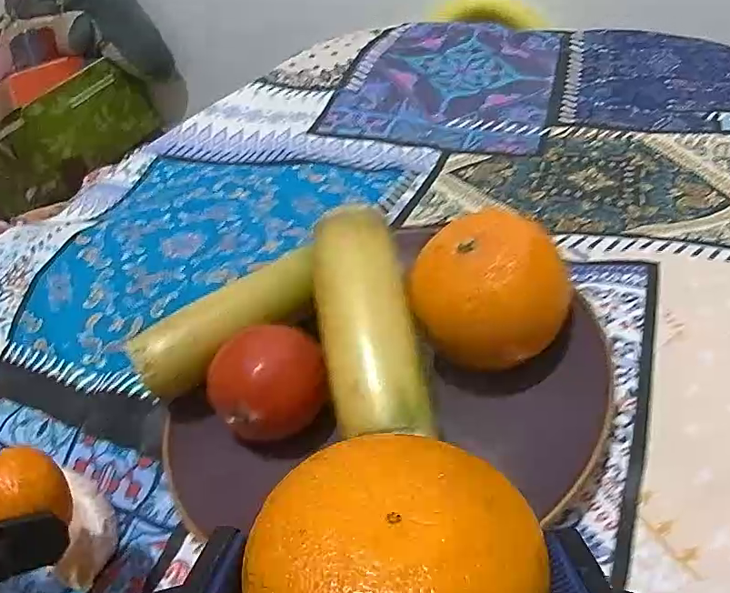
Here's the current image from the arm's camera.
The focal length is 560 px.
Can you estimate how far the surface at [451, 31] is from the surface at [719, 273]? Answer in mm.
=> 441 millimeters
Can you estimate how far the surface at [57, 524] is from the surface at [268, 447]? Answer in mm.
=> 106 millimeters
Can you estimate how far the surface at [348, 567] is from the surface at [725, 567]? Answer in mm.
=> 156 millimeters
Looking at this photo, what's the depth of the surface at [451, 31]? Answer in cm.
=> 58.4 centimeters
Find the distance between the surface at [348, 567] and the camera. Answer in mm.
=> 87 millimeters
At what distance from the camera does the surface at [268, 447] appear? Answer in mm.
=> 236 millimeters
